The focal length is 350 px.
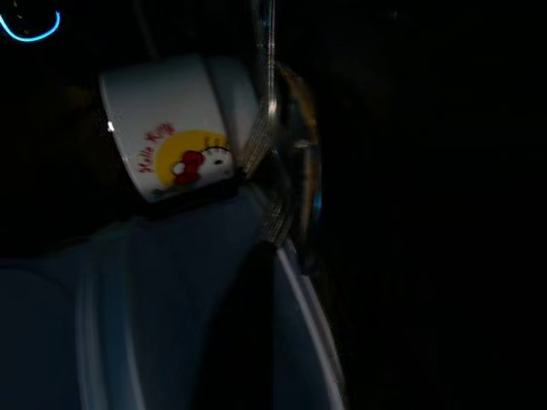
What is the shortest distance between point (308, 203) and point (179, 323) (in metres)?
0.07

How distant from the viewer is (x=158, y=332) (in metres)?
0.13

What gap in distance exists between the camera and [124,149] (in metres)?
0.18

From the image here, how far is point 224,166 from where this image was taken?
0.20m

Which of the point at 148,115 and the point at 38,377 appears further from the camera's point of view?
the point at 148,115

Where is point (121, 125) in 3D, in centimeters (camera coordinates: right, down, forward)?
(-7.9, -4.0, 17.6)

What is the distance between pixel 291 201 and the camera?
154mm

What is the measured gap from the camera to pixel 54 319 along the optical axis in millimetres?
138

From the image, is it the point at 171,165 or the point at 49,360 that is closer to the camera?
the point at 49,360

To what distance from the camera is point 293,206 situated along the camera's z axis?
0.503 ft

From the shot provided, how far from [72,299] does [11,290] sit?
0.073 ft

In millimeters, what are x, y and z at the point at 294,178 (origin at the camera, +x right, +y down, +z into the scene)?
(8, -11, 155)

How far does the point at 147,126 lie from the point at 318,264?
0.368 ft

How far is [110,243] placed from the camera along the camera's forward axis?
5.75 inches

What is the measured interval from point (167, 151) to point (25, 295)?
3.64 inches

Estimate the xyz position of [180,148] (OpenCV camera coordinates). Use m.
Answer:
(-0.053, -0.030, 0.190)

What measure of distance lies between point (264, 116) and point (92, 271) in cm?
10.0

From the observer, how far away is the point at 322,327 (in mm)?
136

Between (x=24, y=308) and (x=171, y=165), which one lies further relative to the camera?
(x=171, y=165)

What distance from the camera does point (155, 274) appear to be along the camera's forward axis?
5.66 inches

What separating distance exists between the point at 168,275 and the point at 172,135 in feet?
0.26
